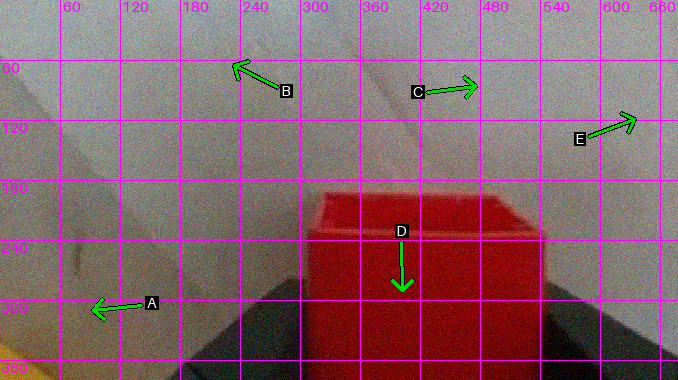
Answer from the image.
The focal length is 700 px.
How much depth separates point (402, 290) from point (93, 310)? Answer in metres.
0.036

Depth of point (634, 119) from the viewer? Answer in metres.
0.122

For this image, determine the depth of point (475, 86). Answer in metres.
0.121

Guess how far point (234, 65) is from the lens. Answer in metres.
0.119

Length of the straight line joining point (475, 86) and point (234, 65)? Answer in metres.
0.042

